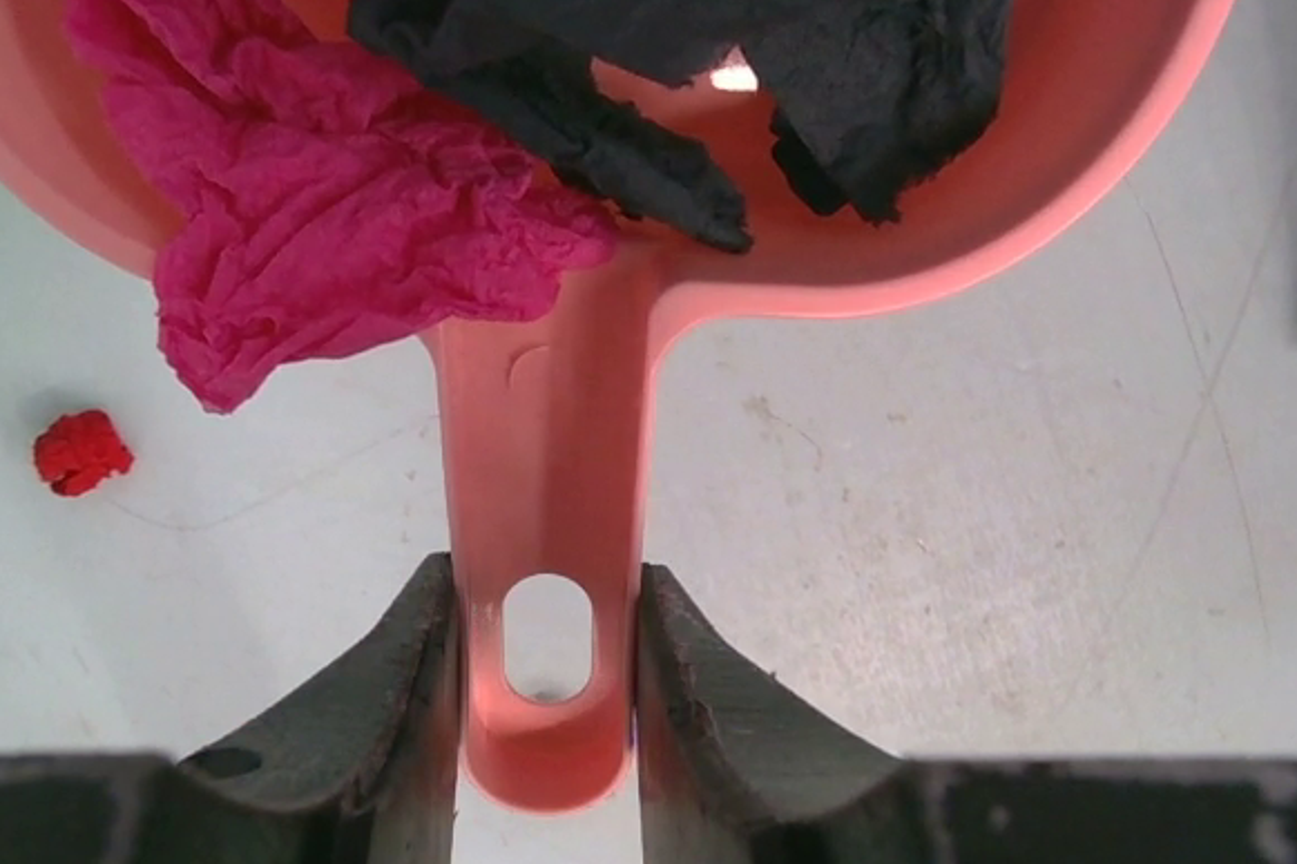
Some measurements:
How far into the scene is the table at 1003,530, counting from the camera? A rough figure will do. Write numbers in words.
Forty centimetres.

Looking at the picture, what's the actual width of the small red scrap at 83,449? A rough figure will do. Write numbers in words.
Three centimetres.

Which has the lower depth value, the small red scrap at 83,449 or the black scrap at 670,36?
The black scrap.

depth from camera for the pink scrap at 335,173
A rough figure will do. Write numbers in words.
Ten centimetres.

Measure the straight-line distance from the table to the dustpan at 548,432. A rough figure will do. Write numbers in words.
Thirty-three centimetres.

